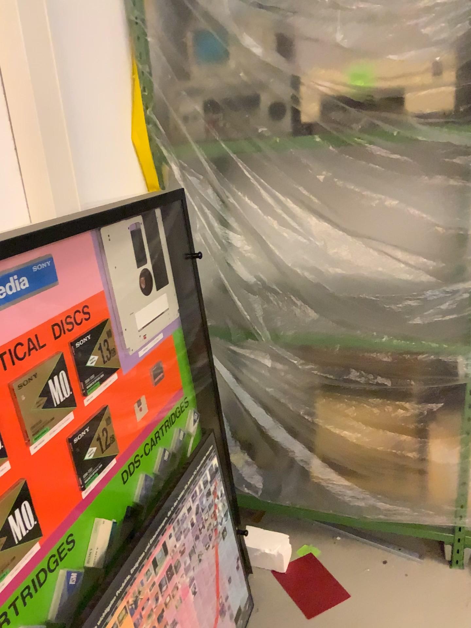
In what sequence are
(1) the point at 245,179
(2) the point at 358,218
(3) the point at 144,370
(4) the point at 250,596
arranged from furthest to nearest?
1. (4) the point at 250,596
2. (1) the point at 245,179
3. (2) the point at 358,218
4. (3) the point at 144,370

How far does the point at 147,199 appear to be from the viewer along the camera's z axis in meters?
1.38

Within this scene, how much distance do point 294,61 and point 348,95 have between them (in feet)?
0.63

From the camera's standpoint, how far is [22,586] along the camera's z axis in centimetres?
103

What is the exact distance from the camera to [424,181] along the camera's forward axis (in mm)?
1487

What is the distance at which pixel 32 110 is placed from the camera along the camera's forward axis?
3.71ft

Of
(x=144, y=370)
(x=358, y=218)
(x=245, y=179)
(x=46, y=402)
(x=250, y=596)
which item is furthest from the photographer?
(x=250, y=596)

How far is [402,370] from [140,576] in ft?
3.29

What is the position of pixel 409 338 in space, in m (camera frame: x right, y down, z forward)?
(0.57, 0.10, 1.70)

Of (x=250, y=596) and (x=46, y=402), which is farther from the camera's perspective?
(x=250, y=596)

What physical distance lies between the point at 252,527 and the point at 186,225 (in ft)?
4.15

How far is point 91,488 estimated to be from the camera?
1.22 meters

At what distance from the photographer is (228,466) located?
1.84m

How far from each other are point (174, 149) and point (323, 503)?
1.43 m

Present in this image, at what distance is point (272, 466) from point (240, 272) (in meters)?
0.80

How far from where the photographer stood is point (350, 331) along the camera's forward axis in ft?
5.82

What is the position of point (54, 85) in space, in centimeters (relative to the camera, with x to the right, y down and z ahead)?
(-40, -49, 116)

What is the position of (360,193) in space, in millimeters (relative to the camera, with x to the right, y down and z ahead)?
(367, -329, 1514)

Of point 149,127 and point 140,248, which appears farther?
point 149,127

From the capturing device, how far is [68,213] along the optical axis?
1.18 metres

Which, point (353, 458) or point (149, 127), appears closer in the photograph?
point (149, 127)

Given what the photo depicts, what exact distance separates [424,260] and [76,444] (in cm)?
111

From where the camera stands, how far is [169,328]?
1.62m
